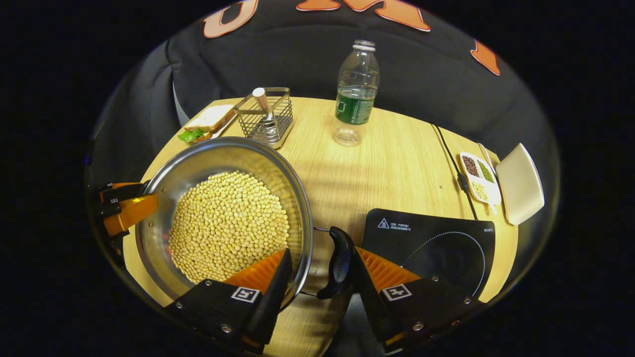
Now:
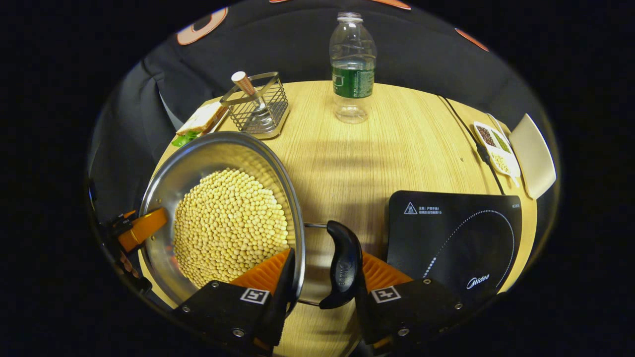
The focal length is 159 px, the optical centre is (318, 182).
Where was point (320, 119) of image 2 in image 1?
[318, 138]
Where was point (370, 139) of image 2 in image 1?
[360, 162]
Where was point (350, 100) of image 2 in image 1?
[348, 125]
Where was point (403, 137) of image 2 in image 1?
[389, 163]
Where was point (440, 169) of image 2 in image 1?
[419, 193]
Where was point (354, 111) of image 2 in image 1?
[350, 135]
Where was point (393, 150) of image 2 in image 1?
[378, 173]
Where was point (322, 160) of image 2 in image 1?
[315, 175]
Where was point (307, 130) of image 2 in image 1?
[305, 146]
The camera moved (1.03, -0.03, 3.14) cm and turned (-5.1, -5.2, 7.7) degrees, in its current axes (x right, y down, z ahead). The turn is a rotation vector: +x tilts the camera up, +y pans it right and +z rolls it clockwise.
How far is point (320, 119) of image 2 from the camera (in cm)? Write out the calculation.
Same point in image 1: (318, 138)
Lens distortion: too large to triangulate
Estimated depth: about 27.3 cm
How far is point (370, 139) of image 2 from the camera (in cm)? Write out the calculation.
Same point in image 1: (360, 162)
Lens distortion: too large to triangulate
Estimated depth: about 23.7 cm
